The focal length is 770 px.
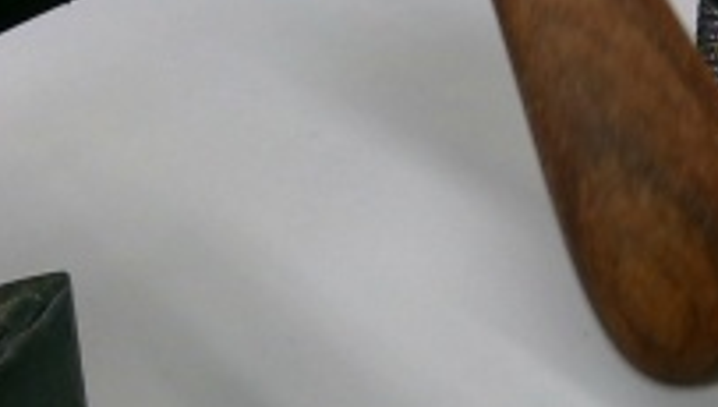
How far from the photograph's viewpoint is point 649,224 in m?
0.098

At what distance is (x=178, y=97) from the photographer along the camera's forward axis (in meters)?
0.372

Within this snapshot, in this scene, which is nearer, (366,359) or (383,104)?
(366,359)

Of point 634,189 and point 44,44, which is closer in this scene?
point 634,189

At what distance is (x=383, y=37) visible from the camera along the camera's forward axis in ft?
1.237

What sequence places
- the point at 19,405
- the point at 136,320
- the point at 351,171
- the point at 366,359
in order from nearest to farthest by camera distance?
1. the point at 19,405
2. the point at 366,359
3. the point at 136,320
4. the point at 351,171

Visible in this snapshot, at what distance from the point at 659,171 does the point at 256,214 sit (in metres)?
0.210

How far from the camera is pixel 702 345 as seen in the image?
0.319 ft

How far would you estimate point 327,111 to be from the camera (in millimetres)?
337

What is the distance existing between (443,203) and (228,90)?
0.141m

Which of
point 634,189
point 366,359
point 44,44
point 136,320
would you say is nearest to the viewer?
point 634,189

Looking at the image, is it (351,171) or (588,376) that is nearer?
(588,376)

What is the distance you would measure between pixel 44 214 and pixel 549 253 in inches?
8.15

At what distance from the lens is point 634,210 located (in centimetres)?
9.9

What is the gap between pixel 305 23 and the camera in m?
0.404

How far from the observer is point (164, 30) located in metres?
0.432

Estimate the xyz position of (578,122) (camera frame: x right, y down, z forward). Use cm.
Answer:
(3.0, -1.1, 10.3)

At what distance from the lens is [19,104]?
401 mm

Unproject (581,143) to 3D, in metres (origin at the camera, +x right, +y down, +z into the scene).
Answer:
(0.030, -0.008, 0.103)

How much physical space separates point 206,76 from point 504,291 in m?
0.208

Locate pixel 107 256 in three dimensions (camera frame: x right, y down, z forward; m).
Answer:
(-0.094, 0.020, 0.293)

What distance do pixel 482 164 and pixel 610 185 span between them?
0.187 m

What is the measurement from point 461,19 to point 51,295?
0.318m
